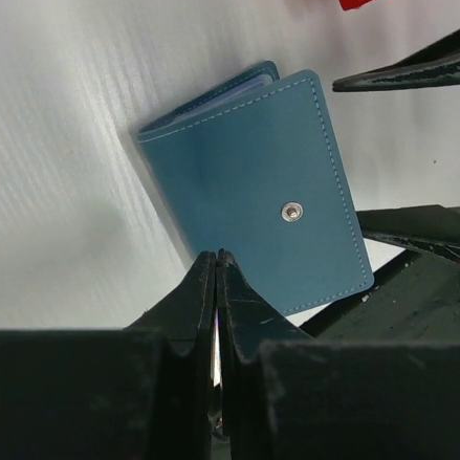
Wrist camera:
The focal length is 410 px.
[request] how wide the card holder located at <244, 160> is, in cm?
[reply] Approximately 7.3 cm.
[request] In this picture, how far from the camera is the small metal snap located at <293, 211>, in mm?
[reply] Approximately 175 mm.
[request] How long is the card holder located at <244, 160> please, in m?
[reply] Approximately 0.111 m.
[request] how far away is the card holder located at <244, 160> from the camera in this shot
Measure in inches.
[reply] Approximately 6.5 in.
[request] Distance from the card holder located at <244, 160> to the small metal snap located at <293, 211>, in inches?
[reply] Approximately 1.2 in.
